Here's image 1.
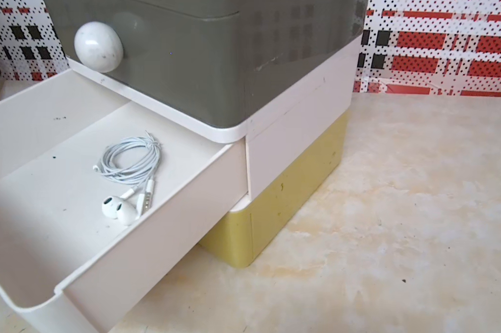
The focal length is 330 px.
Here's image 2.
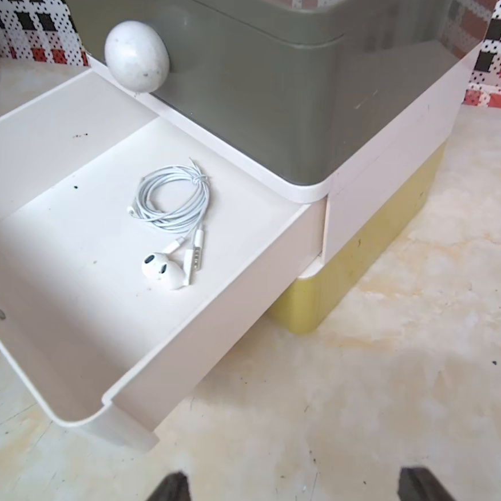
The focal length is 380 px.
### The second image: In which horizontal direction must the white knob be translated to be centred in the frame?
Right.

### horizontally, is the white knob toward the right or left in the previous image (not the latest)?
Left.

